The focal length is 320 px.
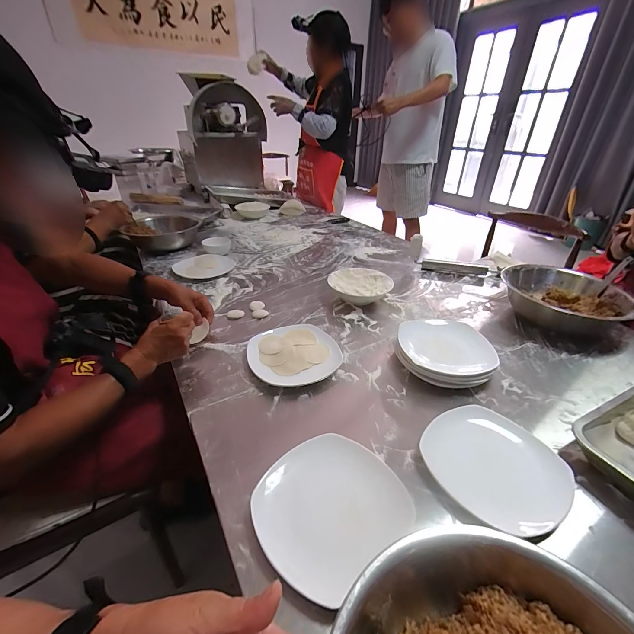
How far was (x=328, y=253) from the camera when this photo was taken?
3.805ft

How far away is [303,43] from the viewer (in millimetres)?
1644

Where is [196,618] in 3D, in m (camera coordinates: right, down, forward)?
(-0.078, 0.195, 0.206)

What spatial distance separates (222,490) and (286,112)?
1640 mm

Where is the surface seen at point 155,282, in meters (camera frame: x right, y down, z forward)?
(-0.352, -0.075, 0.689)

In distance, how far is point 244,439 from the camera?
49.2 cm

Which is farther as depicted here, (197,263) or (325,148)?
(325,148)

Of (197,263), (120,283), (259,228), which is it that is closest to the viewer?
(120,283)

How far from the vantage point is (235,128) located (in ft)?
5.729

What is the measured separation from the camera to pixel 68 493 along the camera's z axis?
51.2 cm

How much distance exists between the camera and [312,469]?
43.3cm

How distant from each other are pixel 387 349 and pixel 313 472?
0.329 meters

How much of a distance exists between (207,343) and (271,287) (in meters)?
0.293

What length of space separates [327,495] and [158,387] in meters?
0.403

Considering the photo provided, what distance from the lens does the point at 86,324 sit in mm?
565

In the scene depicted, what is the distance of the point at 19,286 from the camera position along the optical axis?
0.482 meters

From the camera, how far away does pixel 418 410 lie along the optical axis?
1.780ft

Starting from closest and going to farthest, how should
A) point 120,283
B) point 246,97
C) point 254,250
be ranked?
point 120,283, point 254,250, point 246,97

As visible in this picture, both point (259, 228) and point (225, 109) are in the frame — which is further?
point (225, 109)

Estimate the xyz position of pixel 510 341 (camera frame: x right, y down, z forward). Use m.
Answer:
(0.439, 0.054, 0.717)

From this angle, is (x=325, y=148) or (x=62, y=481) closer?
(x=62, y=481)

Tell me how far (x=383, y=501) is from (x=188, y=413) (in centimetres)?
33.3

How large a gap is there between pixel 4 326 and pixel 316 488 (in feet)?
1.557
